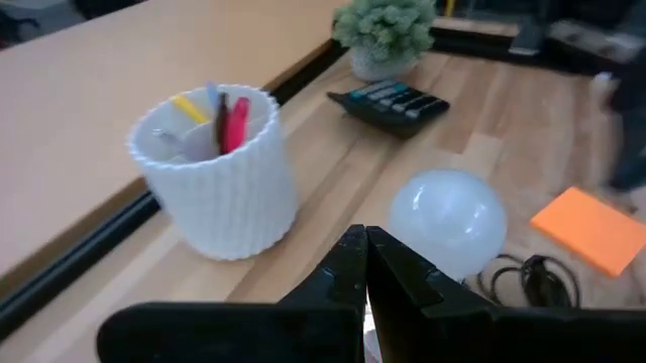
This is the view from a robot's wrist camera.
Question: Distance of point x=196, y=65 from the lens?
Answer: Maybe 64.7 centimeters.

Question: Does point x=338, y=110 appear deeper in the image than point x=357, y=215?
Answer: yes

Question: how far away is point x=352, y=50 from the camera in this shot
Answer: 50.9 centimeters, roughly.

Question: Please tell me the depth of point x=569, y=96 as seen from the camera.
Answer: I'd say 47.4 centimeters.

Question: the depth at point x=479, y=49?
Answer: It's 57.5 centimeters away.

